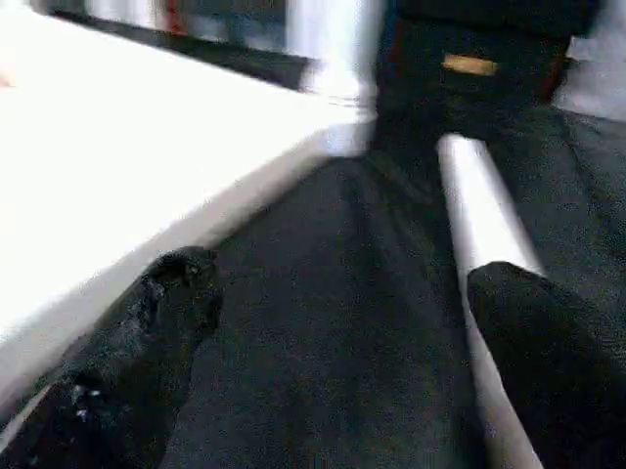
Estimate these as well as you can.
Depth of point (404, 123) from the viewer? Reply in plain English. I'd say 17.3 inches.
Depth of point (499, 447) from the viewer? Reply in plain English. I'd say 6.4 inches.
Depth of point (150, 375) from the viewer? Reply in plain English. I'd say 2.7 inches.
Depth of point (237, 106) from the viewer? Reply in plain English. I'd say 15.9 inches.
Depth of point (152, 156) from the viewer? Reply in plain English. I'd say 12.8 inches.
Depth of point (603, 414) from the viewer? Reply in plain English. I'd say 2.3 inches.
